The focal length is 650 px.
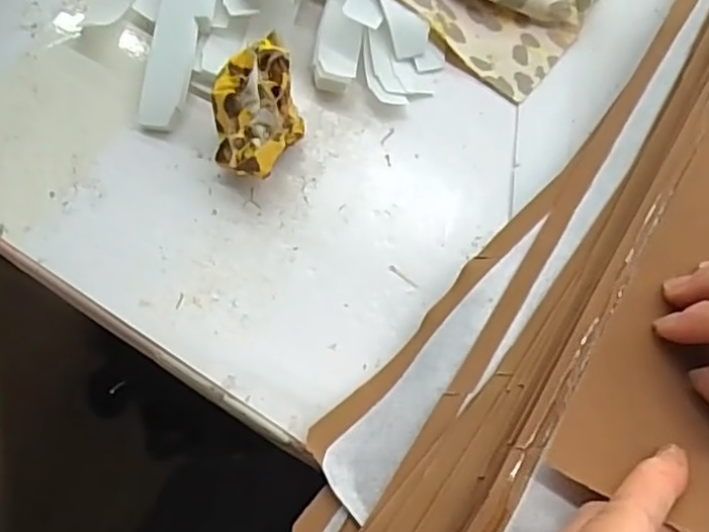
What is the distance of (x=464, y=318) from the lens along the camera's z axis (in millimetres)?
271

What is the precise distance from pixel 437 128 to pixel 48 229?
0.191m

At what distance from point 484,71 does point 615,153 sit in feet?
0.261

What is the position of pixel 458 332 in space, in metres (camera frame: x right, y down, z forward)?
(0.043, 0.027, 0.270)

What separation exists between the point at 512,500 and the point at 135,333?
16.8 cm

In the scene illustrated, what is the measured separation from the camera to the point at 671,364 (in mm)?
244

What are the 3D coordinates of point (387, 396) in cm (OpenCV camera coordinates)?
(1.4, 5.4, 26.9)

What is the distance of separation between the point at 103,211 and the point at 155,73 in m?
0.071

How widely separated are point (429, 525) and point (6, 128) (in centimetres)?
26.2

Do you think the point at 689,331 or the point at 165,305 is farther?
the point at 165,305

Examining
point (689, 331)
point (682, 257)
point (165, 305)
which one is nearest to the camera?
point (689, 331)

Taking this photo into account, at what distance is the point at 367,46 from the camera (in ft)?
1.079

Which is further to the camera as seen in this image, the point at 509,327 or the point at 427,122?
the point at 427,122

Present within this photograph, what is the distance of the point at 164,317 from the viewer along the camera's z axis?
0.285m

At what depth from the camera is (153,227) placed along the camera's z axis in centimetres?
30.0

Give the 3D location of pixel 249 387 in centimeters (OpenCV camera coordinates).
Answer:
(-4.5, 5.2, 27.9)

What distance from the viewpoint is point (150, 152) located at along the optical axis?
1.021 ft

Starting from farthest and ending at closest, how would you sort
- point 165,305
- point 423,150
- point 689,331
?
1. point 423,150
2. point 165,305
3. point 689,331

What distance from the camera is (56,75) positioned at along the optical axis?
32.1 centimetres

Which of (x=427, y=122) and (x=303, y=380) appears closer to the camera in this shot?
(x=303, y=380)

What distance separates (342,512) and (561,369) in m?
0.099

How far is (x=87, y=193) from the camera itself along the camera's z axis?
30.3 centimetres

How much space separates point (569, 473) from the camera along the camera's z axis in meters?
0.223
